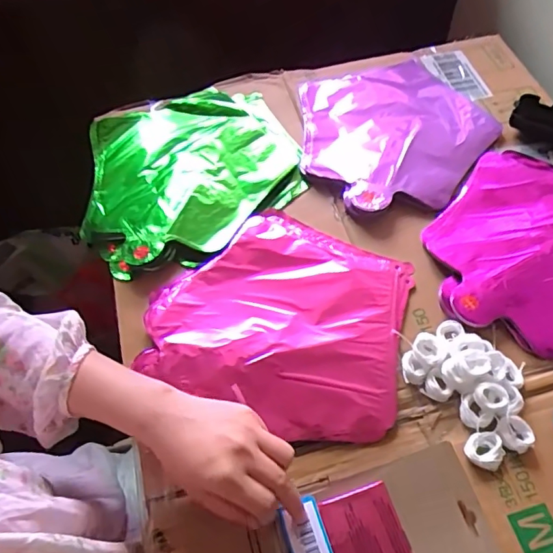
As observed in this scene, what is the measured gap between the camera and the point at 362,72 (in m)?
0.67

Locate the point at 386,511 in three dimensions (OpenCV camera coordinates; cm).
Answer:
(8.4, 18.0, 37.6)

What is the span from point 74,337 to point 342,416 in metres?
0.23

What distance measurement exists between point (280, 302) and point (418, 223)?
180 millimetres

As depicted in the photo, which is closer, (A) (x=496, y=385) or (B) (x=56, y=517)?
(B) (x=56, y=517)

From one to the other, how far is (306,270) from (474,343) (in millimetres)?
171

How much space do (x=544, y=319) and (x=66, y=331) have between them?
42.9cm

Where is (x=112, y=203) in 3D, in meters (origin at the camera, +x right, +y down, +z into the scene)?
(-0.186, -0.083, 0.564)

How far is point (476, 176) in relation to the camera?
561mm

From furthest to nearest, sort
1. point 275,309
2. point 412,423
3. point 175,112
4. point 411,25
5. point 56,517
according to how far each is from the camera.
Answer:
1. point 411,25
2. point 175,112
3. point 275,309
4. point 412,423
5. point 56,517

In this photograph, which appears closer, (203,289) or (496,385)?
(496,385)

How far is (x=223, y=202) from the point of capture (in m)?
0.55

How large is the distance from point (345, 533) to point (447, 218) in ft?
1.09

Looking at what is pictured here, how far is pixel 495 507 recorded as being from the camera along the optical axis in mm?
389

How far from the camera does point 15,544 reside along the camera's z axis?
10.59 inches

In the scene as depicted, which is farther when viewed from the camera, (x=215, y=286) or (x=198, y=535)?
(x=215, y=286)

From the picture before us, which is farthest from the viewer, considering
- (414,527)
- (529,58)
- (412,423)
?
(529,58)

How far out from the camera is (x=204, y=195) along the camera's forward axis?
1.828 ft

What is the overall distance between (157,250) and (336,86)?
338mm

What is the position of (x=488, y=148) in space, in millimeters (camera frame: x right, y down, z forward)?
(256, -154, 594)

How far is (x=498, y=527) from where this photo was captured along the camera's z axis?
381mm

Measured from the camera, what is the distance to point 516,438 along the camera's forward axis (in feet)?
1.34

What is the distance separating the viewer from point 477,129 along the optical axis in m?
0.60
